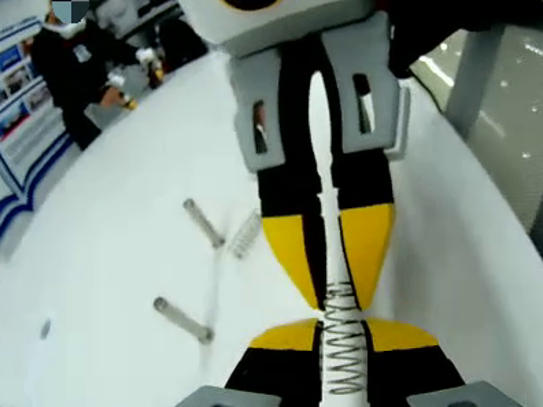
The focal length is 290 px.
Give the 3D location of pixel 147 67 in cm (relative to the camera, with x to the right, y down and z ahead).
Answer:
(-68.8, -67.9, 132.0)

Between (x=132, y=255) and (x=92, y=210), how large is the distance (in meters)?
0.27

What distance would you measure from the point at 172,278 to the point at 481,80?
39.0 cm

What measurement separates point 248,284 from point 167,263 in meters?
0.11

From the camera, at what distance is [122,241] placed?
1.242 ft

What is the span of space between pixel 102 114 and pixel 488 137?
1457mm

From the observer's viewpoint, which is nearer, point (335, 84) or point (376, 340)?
point (376, 340)

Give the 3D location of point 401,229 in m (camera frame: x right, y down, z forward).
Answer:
(0.101, 0.022, 0.212)

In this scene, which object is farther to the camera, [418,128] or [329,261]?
[418,128]

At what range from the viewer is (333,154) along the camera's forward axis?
0.12 metres

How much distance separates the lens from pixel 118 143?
2.714 feet

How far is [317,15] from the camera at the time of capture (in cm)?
9.8

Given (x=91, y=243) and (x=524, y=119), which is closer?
(x=524, y=119)

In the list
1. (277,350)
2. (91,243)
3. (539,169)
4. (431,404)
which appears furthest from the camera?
(91,243)

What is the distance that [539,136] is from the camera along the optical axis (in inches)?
6.55

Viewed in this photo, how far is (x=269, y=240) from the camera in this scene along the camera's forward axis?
5.10 inches

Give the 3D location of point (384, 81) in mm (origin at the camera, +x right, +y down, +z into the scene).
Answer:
(43, -49, 102)

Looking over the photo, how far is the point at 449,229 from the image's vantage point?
0.625 feet

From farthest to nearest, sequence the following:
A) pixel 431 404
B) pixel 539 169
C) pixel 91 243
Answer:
pixel 91 243, pixel 539 169, pixel 431 404

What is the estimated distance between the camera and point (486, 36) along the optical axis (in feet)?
0.68

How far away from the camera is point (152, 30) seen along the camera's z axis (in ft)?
10.51

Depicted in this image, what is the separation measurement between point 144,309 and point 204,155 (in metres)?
0.26

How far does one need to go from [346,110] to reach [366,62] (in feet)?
0.07
